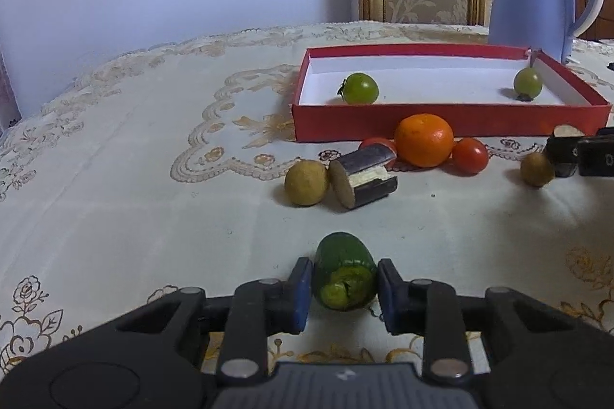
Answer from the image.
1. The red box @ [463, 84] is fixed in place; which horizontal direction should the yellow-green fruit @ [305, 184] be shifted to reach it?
right
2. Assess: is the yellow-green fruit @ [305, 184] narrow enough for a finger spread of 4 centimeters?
yep
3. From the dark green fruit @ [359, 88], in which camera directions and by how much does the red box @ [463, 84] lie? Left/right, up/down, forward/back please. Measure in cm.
right: 12.7 centimeters, up: 2.6 centimeters and forward: 6.6 centimeters
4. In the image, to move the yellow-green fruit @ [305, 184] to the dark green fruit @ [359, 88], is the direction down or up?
up
